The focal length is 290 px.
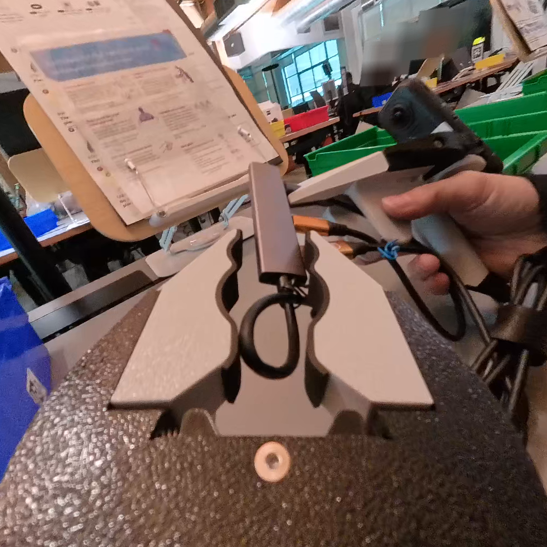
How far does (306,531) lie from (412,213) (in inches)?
6.69

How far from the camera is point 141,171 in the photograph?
39.9cm

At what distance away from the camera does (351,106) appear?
345.2 centimetres

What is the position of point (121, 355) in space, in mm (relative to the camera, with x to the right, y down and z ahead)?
(-39, 21, 74)

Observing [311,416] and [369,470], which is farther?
[311,416]

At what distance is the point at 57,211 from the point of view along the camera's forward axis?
1.782 m

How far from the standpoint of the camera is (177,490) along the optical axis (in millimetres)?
48

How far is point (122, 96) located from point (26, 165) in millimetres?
1286

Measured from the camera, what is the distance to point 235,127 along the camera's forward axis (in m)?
0.484

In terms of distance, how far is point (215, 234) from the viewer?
22.14 inches

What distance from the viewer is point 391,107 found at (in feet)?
0.827

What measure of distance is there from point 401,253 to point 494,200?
67 millimetres

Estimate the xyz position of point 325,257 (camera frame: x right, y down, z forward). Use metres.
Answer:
(0.020, -0.006, 0.112)

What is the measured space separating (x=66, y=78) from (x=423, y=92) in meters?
0.450

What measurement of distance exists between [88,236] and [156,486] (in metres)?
1.856

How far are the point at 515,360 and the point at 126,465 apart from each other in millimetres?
174

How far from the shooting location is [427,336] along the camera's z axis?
0.261 ft

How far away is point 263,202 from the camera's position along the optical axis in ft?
0.508

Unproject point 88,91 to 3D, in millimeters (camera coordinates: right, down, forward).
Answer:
(-258, -254, 394)
